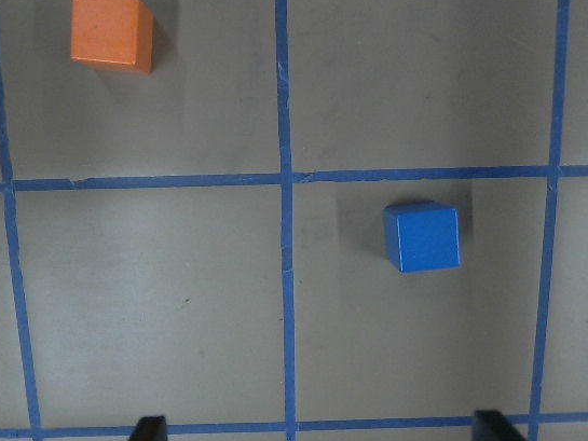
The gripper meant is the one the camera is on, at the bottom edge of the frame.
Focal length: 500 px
Along the approach vector, what's the offset from the TCP to the blue block in cm? Just the number.
Answer: 24.6
Does the blue block lie left or right of the jaws?
Answer: right
